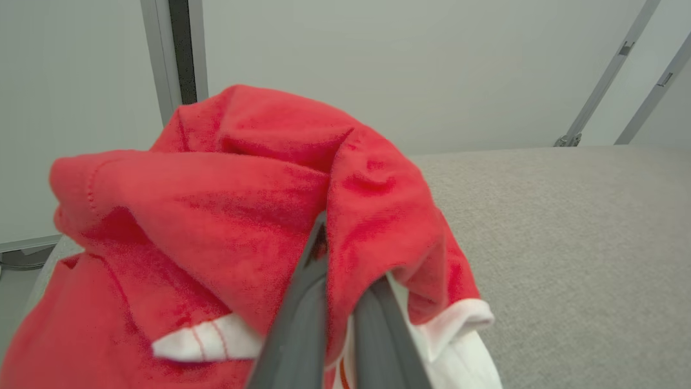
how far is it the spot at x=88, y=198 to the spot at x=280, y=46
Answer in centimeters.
~49 cm

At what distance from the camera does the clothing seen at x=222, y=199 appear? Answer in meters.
~0.10 m

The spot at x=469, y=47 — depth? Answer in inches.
~26 in

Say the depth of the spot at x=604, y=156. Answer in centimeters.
~47 cm

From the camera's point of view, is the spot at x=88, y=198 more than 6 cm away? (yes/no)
yes

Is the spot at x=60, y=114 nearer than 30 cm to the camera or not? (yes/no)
no

